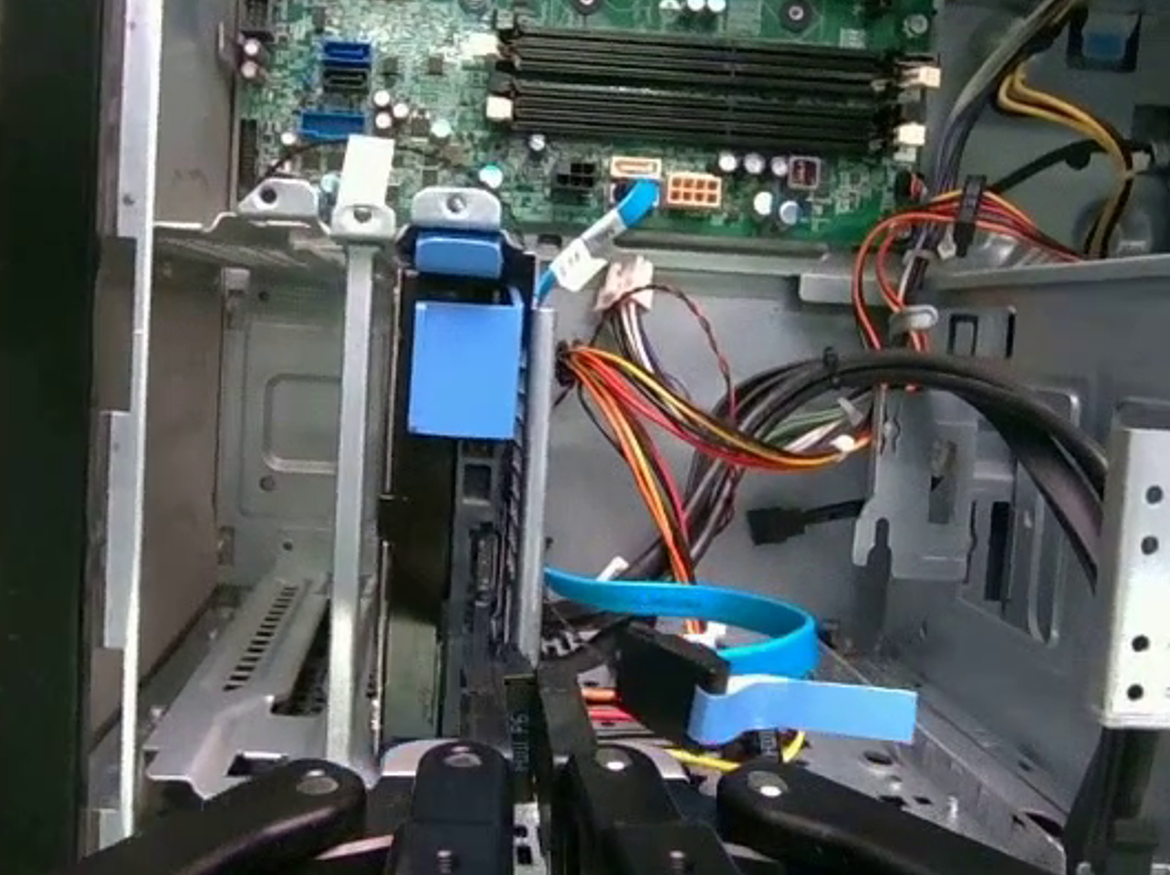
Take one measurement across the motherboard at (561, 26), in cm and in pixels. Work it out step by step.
Actual size ~ 24.5 cm
Edge pixels: (240, 18), (930, 36)
Apparent size = sqrt((930 - 240)**2 + (36 - 18)**2) = 690 px
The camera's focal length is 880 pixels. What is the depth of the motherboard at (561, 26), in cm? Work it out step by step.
Depth = focal length * actual size / apparent size = 880 * 24.5 / 690 = 31.2 cm
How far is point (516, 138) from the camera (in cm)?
31.0
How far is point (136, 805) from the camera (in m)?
0.168
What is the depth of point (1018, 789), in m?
0.231
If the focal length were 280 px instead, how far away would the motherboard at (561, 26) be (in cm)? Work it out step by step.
Depth = focal length * actual size / apparent size = 280 * 24.5 / 690 = 9.9 cm
